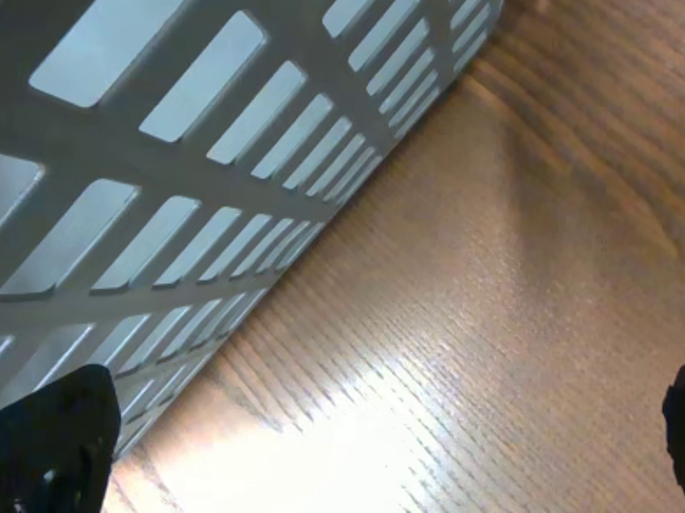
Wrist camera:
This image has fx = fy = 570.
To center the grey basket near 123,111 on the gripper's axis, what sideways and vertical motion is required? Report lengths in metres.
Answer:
Go 0.038 metres left and 0.047 metres up.
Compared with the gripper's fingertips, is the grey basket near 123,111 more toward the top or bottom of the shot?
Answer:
The grey basket near 123,111 is nearer the top of the shot than the gripper's fingertips.
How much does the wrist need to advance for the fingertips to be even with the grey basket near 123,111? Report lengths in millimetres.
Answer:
About 10 millimetres, forward only.
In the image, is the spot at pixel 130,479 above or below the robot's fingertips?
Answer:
In the image, the spot at pixel 130,479 is below the robot's fingertips.
